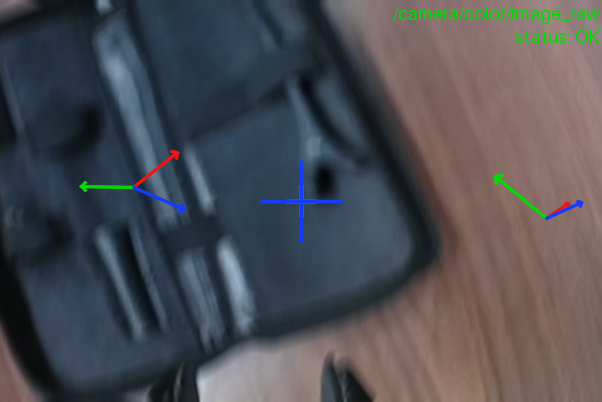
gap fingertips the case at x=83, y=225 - 6 inches
